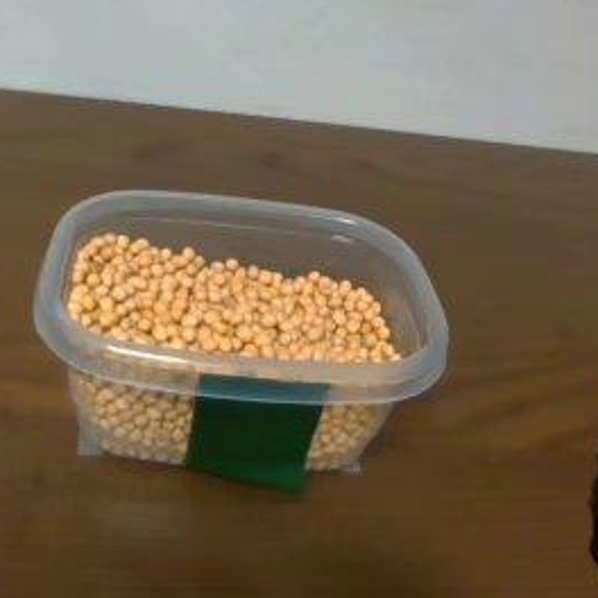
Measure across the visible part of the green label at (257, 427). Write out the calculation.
Physical span ≈ 4.5 cm
Edge pixels: (195, 415), (311, 438)
Apparent span = √((311 − 195)² + (438 − 415)²) = 118 px
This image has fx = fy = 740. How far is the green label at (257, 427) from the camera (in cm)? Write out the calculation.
Depth = focal length × physical span / apparent span = 740 × 4.5 / 118 = 28.2 cm
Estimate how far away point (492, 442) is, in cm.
33.2
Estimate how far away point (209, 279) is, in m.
0.321
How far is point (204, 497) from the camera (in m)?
0.288
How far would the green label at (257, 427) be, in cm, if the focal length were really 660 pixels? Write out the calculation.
Depth = focal length × physical span / apparent span = 660 × 4.5 / 118 = 25.2 cm
